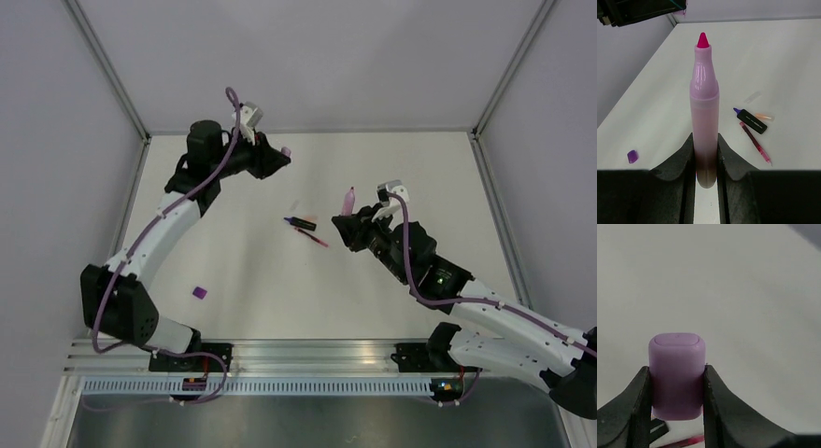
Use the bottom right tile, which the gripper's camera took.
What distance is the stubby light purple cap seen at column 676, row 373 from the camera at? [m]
Approx. 0.129m.
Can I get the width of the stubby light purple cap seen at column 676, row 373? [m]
Approx. 0.022m.
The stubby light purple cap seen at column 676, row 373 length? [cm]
Approx. 3.9cm.
